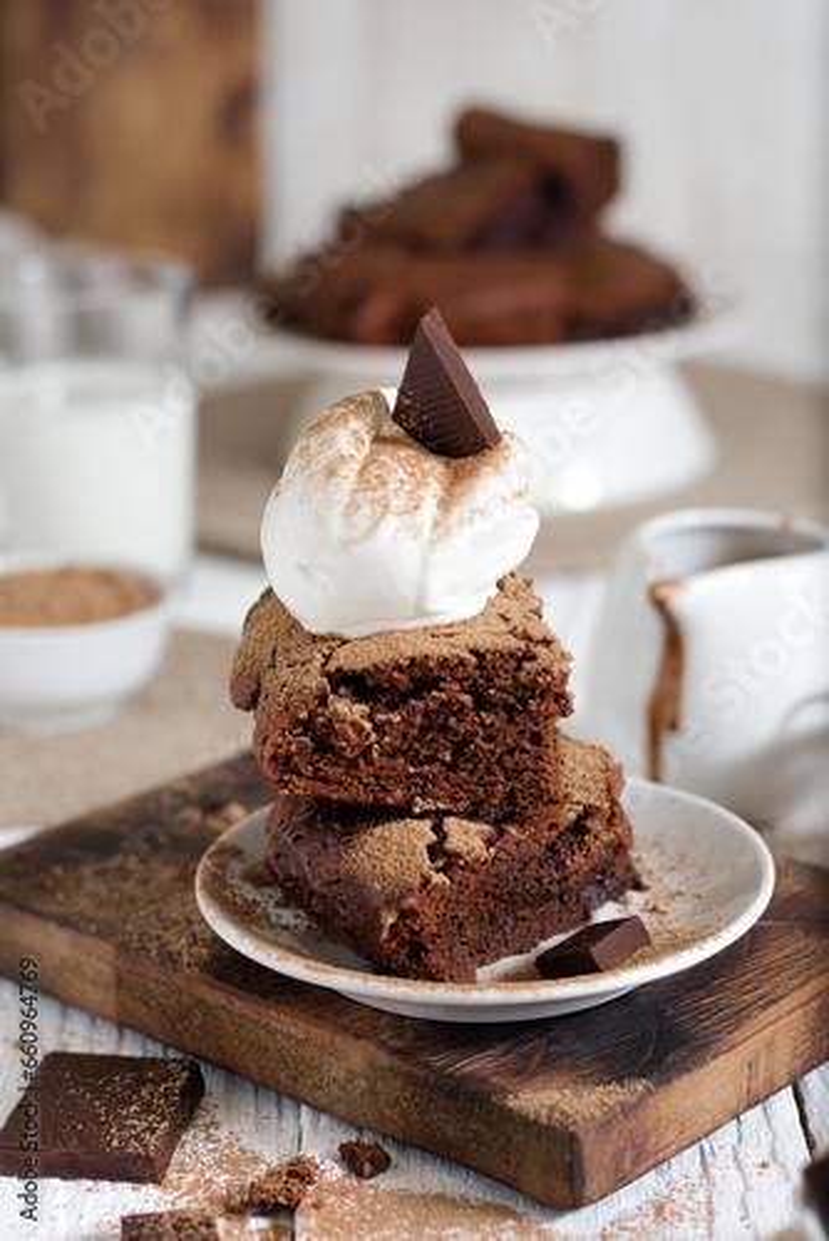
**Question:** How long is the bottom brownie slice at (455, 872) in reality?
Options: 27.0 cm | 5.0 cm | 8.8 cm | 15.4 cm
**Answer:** 8.8 cm

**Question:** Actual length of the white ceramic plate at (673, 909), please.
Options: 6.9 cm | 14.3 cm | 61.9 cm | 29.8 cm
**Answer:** 14.3 cm

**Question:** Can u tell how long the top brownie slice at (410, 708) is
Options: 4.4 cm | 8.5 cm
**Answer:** 8.5 cm

